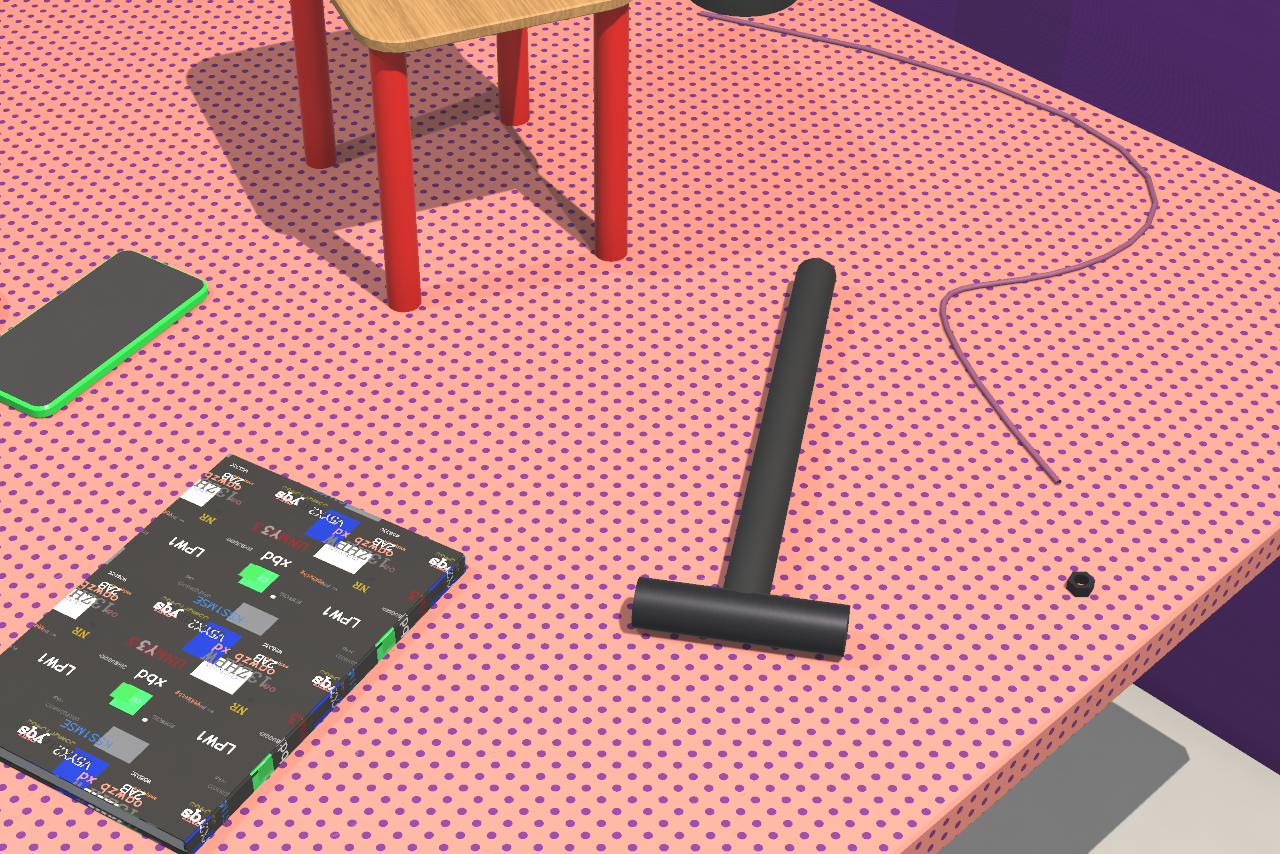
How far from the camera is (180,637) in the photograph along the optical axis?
1209mm

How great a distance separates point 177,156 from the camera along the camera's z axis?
61.92 inches

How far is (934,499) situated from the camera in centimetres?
131.5

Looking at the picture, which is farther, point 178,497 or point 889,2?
point 889,2

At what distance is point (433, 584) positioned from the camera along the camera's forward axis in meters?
1.240

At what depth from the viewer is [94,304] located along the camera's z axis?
1.433m

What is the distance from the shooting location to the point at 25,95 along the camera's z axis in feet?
5.346

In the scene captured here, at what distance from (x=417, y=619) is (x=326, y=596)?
0.160 ft

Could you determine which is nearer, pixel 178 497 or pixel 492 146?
pixel 178 497

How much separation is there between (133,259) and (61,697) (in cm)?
37.9

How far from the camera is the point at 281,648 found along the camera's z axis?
3.948ft

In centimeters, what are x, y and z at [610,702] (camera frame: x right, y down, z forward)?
(-1.5, 13.9, 119.4)

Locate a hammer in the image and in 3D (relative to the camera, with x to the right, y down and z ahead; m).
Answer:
[764,511], at (0.067, 0.045, 1.268)

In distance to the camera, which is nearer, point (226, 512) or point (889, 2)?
point (226, 512)

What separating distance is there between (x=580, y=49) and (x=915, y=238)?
31.7cm

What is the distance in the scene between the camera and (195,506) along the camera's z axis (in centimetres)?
128.6

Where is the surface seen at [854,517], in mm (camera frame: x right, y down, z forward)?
(118, 50, 1303)

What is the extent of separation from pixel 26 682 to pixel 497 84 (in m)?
0.625
